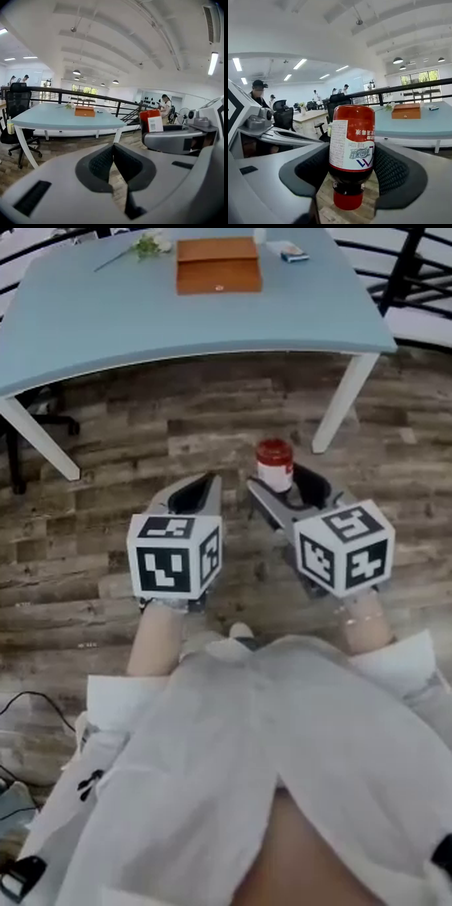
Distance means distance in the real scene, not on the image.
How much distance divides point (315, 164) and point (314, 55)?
107.08 inches

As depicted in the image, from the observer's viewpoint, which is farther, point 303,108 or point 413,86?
point 303,108

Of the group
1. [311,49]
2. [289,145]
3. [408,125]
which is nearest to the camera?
[289,145]

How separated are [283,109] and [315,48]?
1.903m

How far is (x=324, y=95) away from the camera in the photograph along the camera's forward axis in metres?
6.392

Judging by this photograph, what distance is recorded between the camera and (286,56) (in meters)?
1.779

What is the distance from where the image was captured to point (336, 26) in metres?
2.471

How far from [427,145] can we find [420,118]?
877mm

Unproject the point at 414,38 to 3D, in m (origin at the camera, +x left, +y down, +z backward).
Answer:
(-4.048, -3.978, -2.886)

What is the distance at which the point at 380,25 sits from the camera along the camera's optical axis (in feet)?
8.003

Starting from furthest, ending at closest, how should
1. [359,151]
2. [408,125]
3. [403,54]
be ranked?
1. [403,54]
2. [408,125]
3. [359,151]

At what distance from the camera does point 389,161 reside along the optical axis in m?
0.069

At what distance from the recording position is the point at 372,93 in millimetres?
1430

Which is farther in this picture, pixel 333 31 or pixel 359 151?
pixel 333 31

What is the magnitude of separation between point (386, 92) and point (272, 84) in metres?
6.161

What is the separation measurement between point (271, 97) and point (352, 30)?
15.009 ft

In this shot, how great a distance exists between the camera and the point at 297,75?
17.740 ft

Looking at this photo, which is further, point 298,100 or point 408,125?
point 298,100

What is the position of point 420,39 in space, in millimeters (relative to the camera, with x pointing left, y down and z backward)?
(-4480, -3987, -2811)

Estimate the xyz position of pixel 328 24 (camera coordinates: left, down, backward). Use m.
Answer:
(0.514, -2.932, -2.242)

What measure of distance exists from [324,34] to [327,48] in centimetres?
48.8

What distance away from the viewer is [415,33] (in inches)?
96.36

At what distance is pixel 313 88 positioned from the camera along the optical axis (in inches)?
243.49
